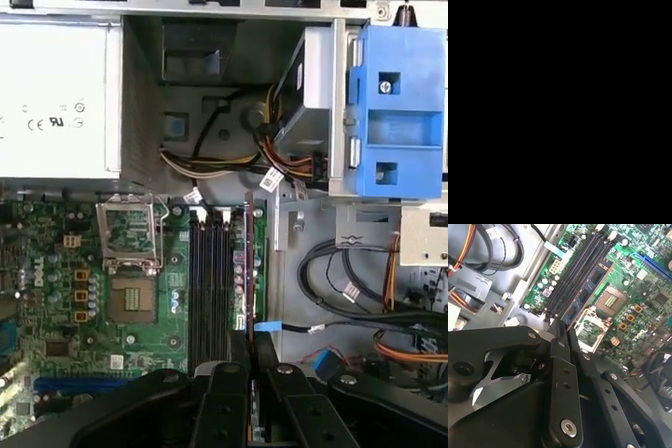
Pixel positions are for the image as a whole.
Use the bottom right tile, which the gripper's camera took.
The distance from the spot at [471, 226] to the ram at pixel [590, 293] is 18.8 cm.
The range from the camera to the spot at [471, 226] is 23.5 cm.
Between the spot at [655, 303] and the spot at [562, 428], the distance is 31.8 cm.
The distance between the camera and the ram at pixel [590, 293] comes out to 14.4 cm.
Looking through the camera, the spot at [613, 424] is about 7.0 cm away.
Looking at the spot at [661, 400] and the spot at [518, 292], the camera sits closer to the spot at [661, 400].
